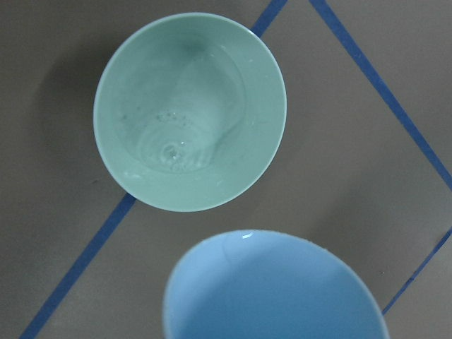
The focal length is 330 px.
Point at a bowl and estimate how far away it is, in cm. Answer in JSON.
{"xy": [191, 100], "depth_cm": 23.3}
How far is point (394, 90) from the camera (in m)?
0.305
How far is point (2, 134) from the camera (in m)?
0.199
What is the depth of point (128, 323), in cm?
28.5
